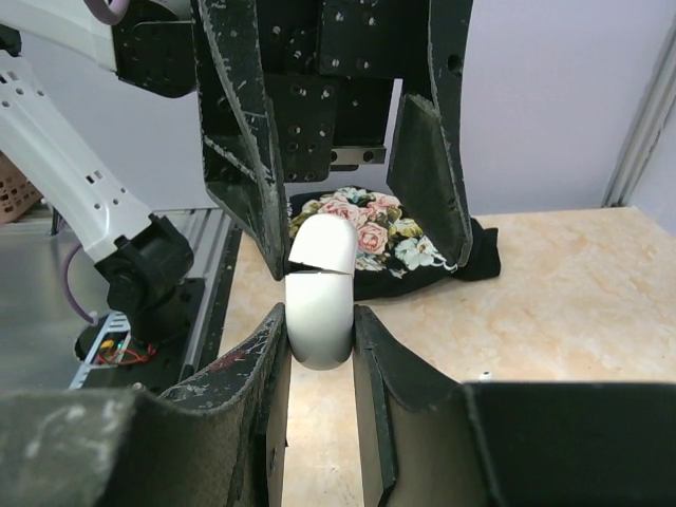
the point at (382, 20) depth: 17.2 cm
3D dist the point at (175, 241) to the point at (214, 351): 14.6 cm
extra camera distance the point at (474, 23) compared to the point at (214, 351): 10.1 cm
